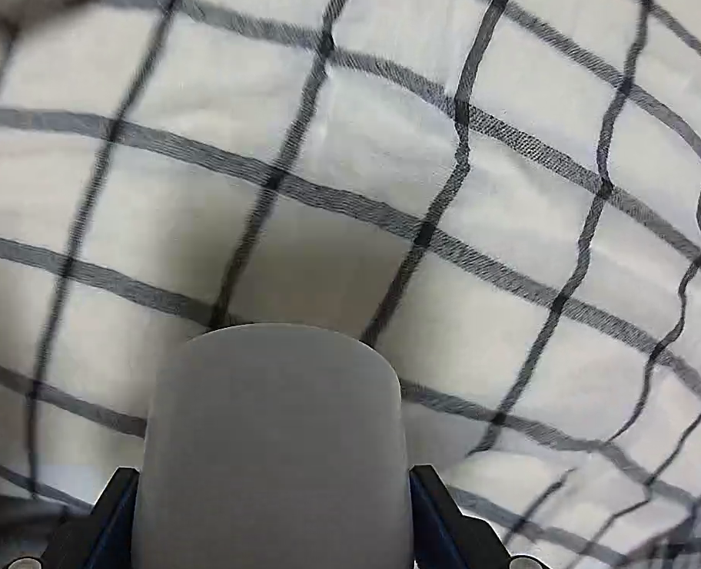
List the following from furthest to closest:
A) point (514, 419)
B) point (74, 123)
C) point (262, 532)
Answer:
point (514, 419)
point (74, 123)
point (262, 532)

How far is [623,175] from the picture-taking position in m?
0.163

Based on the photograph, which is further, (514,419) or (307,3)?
(514,419)

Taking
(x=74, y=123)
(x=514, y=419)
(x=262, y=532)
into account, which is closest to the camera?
(x=262, y=532)

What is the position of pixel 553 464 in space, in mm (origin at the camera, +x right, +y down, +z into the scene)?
(91, 73, 182)

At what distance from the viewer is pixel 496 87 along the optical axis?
0.511ft

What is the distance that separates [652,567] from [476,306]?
0.188 metres

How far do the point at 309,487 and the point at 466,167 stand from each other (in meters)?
0.121

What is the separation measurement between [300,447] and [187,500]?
0.080 ft

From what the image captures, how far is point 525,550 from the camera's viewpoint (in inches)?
7.52

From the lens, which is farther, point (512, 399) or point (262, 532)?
point (512, 399)

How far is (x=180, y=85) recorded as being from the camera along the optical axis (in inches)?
5.74

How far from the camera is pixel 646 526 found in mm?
197

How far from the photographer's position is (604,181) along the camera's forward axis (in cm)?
16.3

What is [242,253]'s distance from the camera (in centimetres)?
15.7

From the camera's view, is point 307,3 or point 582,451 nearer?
point 307,3

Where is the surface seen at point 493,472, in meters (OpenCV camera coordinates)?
(0.062, 0.076, 0.181)

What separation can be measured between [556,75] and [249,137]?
116 millimetres

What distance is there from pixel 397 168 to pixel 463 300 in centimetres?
5.2

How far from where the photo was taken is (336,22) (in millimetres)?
147

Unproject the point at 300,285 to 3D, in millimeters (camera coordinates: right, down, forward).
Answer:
(-17, 0, 161)

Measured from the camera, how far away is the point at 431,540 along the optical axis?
0.086 metres

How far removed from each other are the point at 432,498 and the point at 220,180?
118 millimetres
